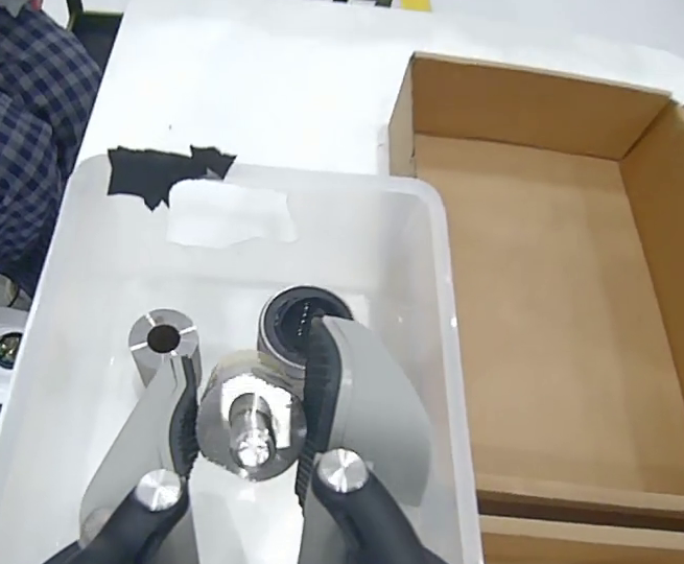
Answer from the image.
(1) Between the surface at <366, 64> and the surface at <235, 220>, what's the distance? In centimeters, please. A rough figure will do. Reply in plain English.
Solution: The segment joining the surface at <366, 64> and the surface at <235, 220> has a length of 28 cm.
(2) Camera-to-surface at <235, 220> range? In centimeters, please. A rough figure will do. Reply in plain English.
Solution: Along the camera's viewing axis, the surface at <235, 220> is 30 cm out.
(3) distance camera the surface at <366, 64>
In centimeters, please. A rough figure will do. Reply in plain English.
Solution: The estimated depth of the surface at <366, 64> from the camera is 51 cm.
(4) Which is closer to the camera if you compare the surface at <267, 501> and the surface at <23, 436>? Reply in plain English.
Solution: In the comparison between the surface at <267, 501> and the surface at <23, 436>, the closer to the camera is the surface at <23, 436>.
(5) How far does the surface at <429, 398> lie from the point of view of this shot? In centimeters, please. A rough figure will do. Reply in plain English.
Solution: The surface at <429, 398> sits 24 cm from the camera.
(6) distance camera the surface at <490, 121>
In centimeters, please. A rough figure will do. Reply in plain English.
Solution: Looking through the camera, the surface at <490, 121> is about 45 cm away.
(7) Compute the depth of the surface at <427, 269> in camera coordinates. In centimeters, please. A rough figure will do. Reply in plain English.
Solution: Seen from the camera, the surface at <427, 269> lies at a depth of 27 cm.
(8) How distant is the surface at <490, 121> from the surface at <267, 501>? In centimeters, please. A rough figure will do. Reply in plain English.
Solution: From the surface at <267, 501> to the surface at <490, 121> it is 35 cm.
